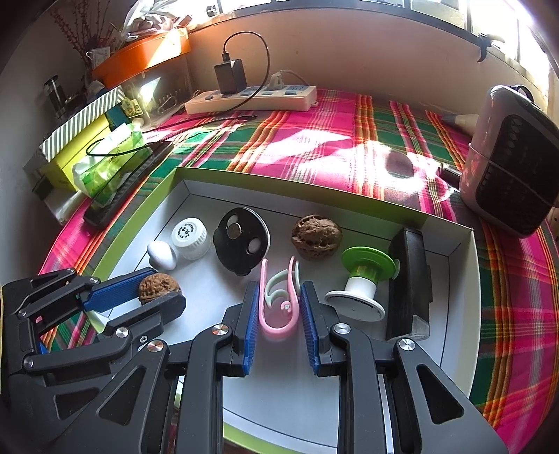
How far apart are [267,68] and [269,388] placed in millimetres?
523

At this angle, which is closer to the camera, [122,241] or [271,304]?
[271,304]

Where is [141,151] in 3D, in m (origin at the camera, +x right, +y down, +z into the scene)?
(-0.218, -0.132, 0.276)

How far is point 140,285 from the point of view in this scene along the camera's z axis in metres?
0.116

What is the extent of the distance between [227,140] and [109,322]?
0.247 metres

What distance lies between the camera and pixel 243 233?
0.436 ft

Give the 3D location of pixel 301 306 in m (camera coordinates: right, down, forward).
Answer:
(0.012, 0.038, 0.108)

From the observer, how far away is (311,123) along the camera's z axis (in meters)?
0.261

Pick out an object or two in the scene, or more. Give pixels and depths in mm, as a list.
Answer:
- walnut (158, 283): 118 mm
- black block (409, 286): 95 mm
- white knob (161, 255): 132 mm
- green-and-white spool (363, 276): 105 mm
- white cap (190, 233): 143 mm
- black disc (242, 240): 133 mm

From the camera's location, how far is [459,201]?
0.511 ft

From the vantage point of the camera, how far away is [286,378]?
0.325 ft

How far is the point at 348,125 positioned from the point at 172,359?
30.3cm

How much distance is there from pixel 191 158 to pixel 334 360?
0.261 meters

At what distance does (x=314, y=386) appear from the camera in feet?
0.310

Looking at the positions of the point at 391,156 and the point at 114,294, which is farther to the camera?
the point at 391,156

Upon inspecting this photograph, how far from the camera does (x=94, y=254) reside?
173 mm

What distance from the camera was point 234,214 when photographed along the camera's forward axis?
0.144m
